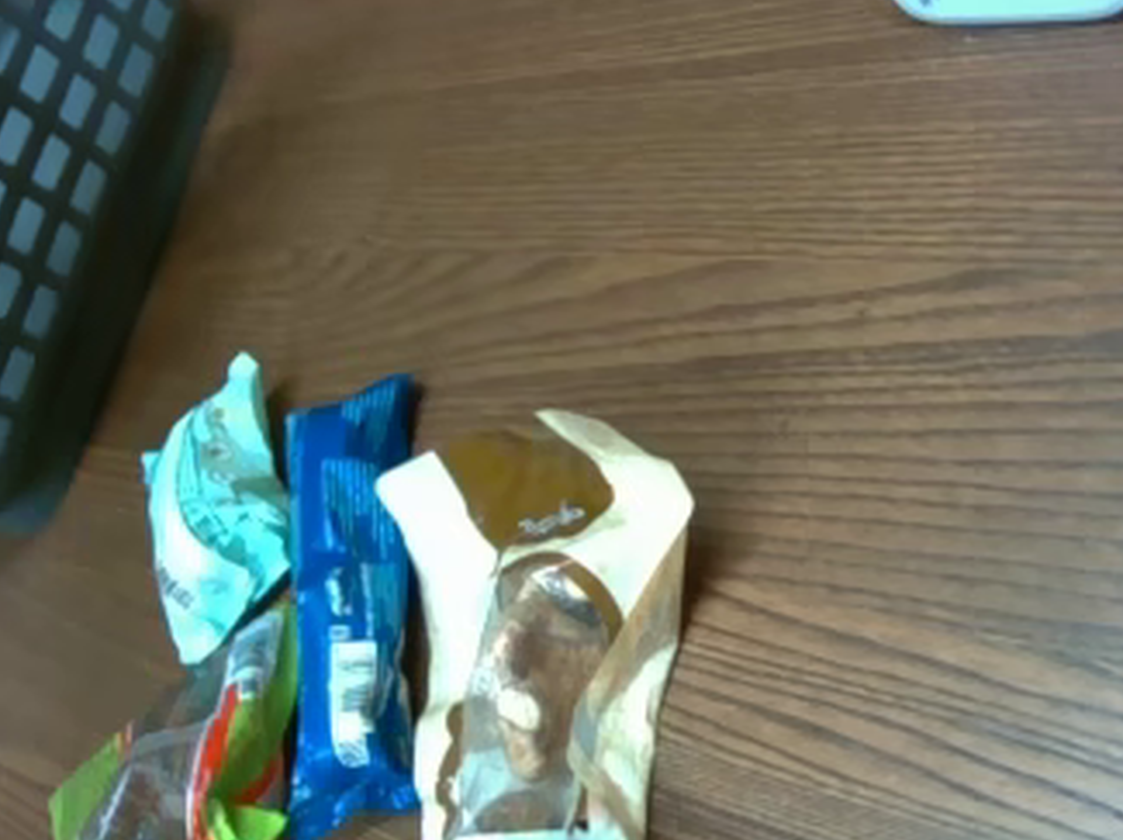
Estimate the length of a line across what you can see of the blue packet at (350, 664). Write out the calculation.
Physical span ≈ 16.9 cm
Opposite edges: (349, 399), (352, 811)
Span in the image = √((352 − 349)² + (811 − 399)²) = 412 px
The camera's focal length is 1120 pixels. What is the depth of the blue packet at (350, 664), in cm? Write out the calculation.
Distance = focal length × physical span ÷ span in the image = 1120 × 16.9 ÷ 412 = 45.9 cm
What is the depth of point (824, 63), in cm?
42.8
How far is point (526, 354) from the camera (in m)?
0.466
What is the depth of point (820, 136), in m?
0.418
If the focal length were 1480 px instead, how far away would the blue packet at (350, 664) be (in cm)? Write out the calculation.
Distance = focal length × physical span ÷ span in the image = 1480 × 16.9 ÷ 412 = 60.7 cm
